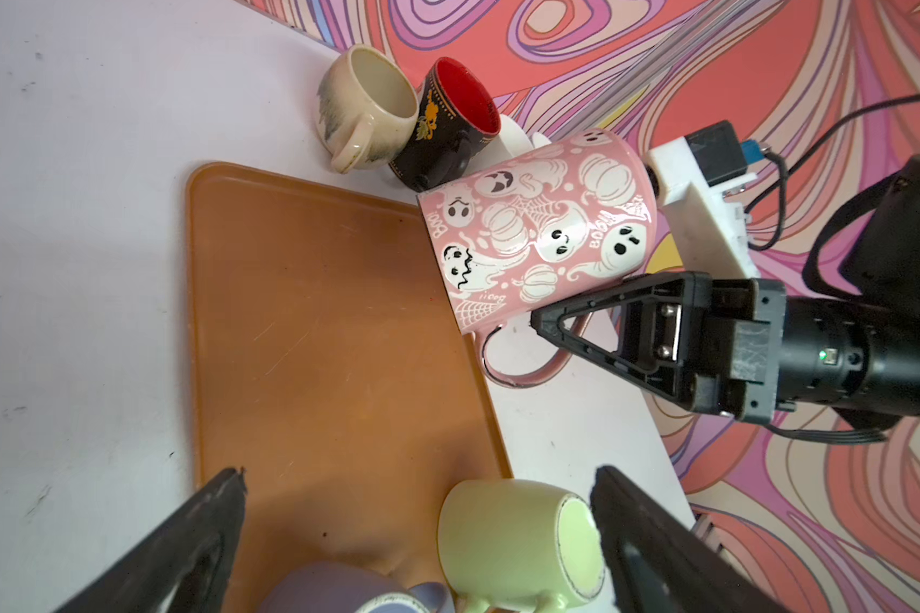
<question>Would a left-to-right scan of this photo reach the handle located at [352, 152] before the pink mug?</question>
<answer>yes</answer>
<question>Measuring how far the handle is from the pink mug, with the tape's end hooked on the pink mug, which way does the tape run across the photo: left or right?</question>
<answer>left</answer>
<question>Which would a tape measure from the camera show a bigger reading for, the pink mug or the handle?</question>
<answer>the handle</answer>
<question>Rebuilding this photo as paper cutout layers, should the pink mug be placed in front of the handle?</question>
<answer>yes</answer>
